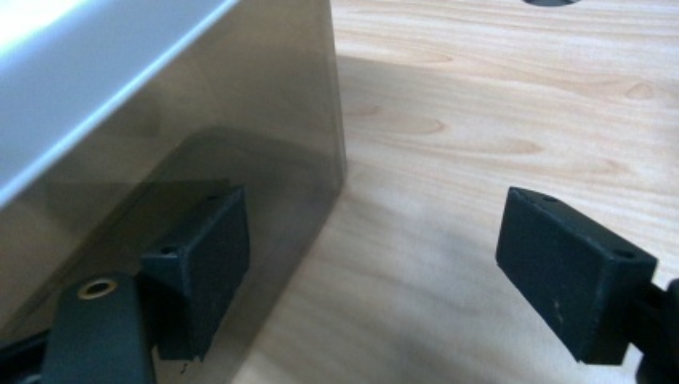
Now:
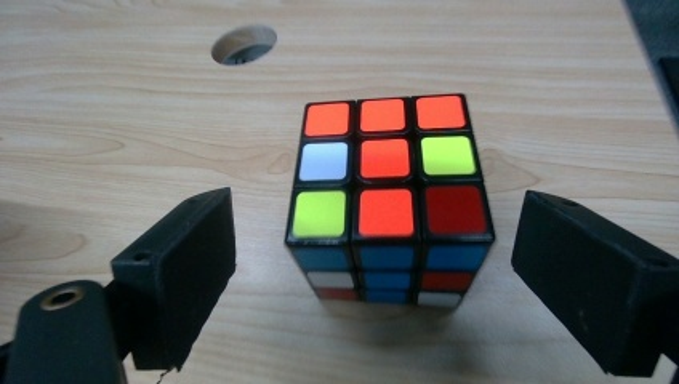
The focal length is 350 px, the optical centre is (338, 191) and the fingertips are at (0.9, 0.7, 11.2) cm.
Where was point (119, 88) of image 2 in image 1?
[426, 15]
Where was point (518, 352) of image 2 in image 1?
out of view
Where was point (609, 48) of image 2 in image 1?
out of view
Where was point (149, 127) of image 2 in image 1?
[472, 47]
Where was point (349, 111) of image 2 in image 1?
out of view
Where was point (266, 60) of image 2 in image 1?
[585, 4]
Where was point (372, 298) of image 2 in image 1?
out of view
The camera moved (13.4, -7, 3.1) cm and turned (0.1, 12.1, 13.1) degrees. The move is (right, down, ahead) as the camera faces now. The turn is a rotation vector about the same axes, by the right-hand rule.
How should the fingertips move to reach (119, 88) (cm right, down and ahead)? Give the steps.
In image 1: (426, 15)
Lens distortion: small
With the camera's turn undone = (426, 15) rotated by (-0.1, -12.1, -13.1) degrees = (310, 12)
Disparity in x = 310 − 119 = 191 px
Pixels from centre = 310 − 338 = -28 px
Depth = (focal length × move right − pixels from centre × move ahead) ÷ disparity = (350 × 13.4 − (-28) × 3.1) ÷ 191 = (4690 − (-86.8)) ÷ 191 = 4776.8 ÷ 191 = 25.0 cm
Right of the camera ≈ -15.9 cm
Down from the camera ≈ -7.4 cm
From the fingertips = (right, down, depth) − fingertips = (-15.9, -7.4, 25.0) − (0.9, 0.7, 11.2) = (-16.8, -8.1, 13.8) cm
Between the fingers? no
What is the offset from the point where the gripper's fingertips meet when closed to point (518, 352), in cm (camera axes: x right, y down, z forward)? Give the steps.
In image 1: out of view, so can't triangulate
Depth by eye ≈ 12.0 cm
Right of the camera = (x − centre x) × depth ÷ focal length = (518 − 338) × 12.0 ÷ 350 = 6.2 cm
Down from the camera = (y − centre y) × depth ÷ focal length = (352 − 191) × 12.0 ÷ 350 = 5.5 cm
From the fingertips = (right, down, depth) − fingertips = (6.2, 5.5, 12.0) − (0.9, 0.7, 11.2) = (5.3, 4.8, 0.8) cm
Between the fingers? no
